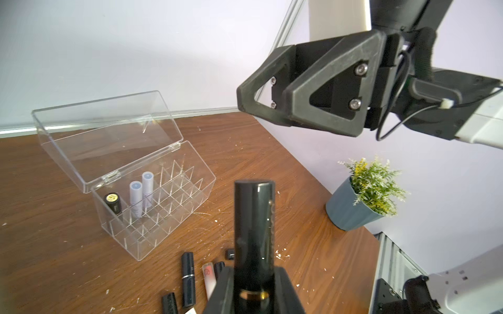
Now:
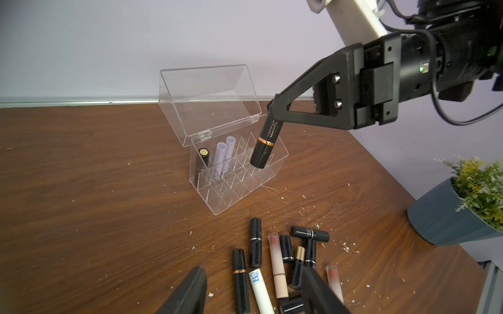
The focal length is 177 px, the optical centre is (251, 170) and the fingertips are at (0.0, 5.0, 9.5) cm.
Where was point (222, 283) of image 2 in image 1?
out of view
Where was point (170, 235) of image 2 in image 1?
[77, 303]
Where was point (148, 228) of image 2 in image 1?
[44, 305]
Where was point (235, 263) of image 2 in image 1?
[165, 311]
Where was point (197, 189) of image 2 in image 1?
[113, 235]
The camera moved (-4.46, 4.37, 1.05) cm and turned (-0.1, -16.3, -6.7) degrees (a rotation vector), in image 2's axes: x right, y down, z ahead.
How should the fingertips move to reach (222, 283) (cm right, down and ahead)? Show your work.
Same point in image 1: out of view, so can't triangulate
Estimated depth ≈ 26.0 cm
Right of the camera ≈ -4.3 cm
Down from the camera ≈ 15.5 cm
From the fingertips = (right, down, depth) - fingertips = (-4.3, 15.5, 26.0) - (0.0, 5.0, 9.5) = (-4.3, 10.5, 16.5) cm
Would the fingertips close on that exact spot? no
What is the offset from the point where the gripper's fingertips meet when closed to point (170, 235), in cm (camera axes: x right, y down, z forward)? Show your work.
Same point in image 1: (77, 303)
Lens distortion: small, but non-square pixels can throw off triangulation
Estimated depth ≈ 27.8 cm
Right of the camera ≈ -12.8 cm
Down from the camera ≈ 9.5 cm
From the fingertips = (right, down, depth) - fingertips = (-12.8, 9.5, 27.8) - (0.0, 5.0, 9.5) = (-12.8, 4.5, 18.3) cm
Would the fingertips close on that exact spot? no
